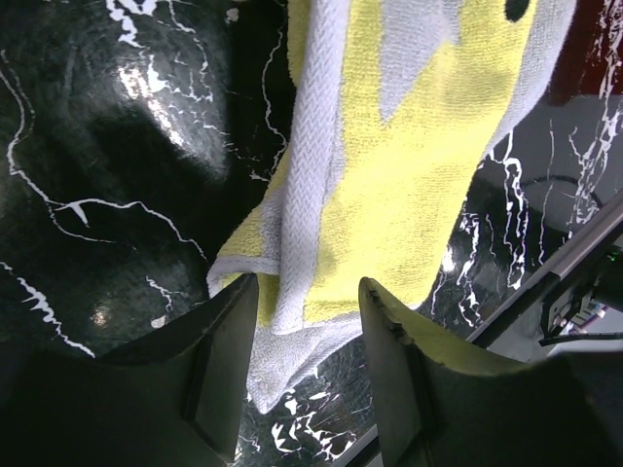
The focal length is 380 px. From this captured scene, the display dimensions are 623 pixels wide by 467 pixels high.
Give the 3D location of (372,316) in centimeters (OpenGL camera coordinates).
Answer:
(1.9, -2.5, -12.0)

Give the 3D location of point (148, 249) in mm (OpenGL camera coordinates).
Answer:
(-65, -5, -149)

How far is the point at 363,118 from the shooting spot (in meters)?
0.138

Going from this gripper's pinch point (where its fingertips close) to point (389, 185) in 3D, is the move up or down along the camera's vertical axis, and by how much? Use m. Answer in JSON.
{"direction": "up", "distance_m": 0.042}

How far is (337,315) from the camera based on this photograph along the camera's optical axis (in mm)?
181

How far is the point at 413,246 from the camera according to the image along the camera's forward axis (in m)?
0.194

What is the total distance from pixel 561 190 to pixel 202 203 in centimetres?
31.3

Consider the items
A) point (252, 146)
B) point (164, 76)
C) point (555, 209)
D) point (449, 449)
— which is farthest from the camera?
point (555, 209)

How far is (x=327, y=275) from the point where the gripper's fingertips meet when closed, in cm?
1.7

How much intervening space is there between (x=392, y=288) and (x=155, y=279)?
0.377ft

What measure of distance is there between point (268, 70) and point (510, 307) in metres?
0.331

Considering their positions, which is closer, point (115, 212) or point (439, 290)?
point (115, 212)

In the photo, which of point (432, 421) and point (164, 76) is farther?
point (164, 76)

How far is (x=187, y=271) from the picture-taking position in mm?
162

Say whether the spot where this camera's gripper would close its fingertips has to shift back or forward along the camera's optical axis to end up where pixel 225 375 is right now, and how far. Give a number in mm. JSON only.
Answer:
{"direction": "back", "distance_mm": 52}

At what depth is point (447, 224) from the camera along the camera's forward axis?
0.660 feet

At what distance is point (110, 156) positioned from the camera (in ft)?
0.427

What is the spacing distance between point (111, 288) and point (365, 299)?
0.321 feet

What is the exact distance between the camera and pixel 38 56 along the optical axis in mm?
111

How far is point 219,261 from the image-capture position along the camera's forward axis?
0.464ft

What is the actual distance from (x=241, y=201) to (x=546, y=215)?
0.285 m

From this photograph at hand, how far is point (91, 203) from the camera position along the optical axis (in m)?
0.132

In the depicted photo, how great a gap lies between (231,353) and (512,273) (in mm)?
303

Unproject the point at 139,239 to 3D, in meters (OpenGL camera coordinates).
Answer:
(-0.067, -0.001, -0.146)

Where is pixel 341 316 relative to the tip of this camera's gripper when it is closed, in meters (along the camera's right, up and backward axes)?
(0.015, -0.019, -0.034)

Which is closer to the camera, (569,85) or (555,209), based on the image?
(569,85)

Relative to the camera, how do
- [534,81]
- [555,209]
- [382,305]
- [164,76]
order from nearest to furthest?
1. [382,305]
2. [164,76]
3. [534,81]
4. [555,209]
